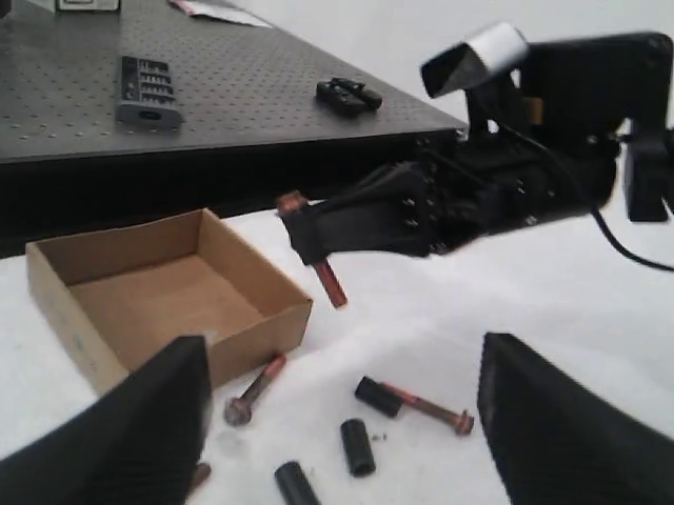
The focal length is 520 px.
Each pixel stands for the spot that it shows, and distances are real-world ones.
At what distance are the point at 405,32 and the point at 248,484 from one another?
2.863ft

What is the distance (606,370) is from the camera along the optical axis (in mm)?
505

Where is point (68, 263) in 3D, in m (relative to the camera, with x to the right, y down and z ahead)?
(-0.208, 0.026, 0.407)

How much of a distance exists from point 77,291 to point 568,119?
371mm

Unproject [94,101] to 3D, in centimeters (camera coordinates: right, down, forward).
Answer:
(-27.4, -14.5, 59.1)

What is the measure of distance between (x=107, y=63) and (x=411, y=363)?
0.568 m

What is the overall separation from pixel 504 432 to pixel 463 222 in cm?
19.6

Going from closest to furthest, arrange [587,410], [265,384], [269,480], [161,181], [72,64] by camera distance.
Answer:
[587,410] < [269,480] < [265,384] < [161,181] < [72,64]

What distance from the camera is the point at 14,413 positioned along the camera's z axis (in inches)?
12.46

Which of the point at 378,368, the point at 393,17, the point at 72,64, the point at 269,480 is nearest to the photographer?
the point at 269,480

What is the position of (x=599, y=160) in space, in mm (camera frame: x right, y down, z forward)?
(152, -40, 305)

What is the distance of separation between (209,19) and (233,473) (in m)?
0.999

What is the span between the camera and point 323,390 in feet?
1.290

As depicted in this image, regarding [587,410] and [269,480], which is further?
[269,480]

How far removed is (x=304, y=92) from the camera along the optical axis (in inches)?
33.18

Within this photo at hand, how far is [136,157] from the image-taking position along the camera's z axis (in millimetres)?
527

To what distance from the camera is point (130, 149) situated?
20.45 inches

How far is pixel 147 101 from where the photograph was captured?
22.76 inches

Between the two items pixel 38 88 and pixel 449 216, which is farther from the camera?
pixel 38 88

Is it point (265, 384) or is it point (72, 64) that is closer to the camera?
point (265, 384)

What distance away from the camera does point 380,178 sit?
28.2 cm

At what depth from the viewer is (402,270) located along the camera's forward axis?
0.566 metres

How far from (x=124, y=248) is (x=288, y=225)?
21.1 cm
